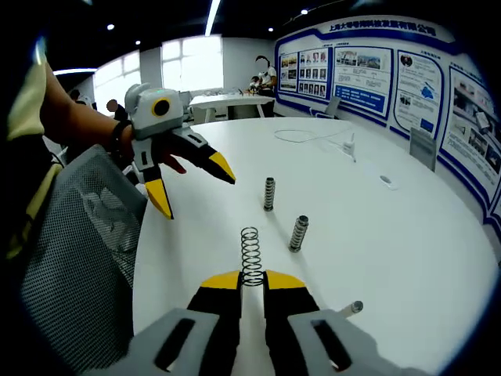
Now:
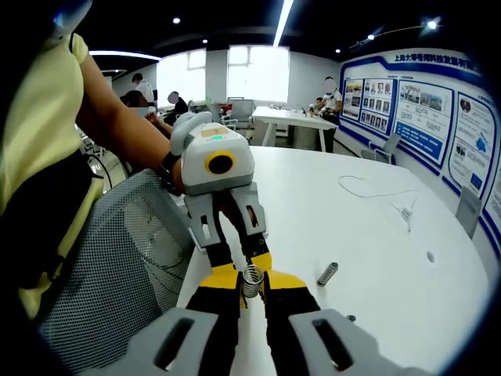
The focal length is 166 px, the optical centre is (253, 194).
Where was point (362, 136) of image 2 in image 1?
[302, 105]
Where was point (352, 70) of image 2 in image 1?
[286, 46]
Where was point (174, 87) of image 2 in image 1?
[112, 95]
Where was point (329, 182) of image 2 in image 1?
[265, 137]
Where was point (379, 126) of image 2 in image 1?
[318, 93]
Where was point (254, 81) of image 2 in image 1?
[189, 72]
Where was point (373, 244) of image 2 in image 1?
[316, 172]
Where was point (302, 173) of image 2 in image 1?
[238, 135]
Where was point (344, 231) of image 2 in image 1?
[283, 167]
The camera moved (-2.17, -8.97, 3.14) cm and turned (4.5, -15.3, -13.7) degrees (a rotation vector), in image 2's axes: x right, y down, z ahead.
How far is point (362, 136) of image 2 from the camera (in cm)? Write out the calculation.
Same point in image 1: (302, 105)
Lens distortion: too large to triangulate
Depth by eye ≈ 282.9 cm
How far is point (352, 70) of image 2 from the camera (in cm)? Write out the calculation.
Same point in image 1: (286, 46)
Lens distortion: too large to triangulate
Depth by eye ≈ 264.9 cm
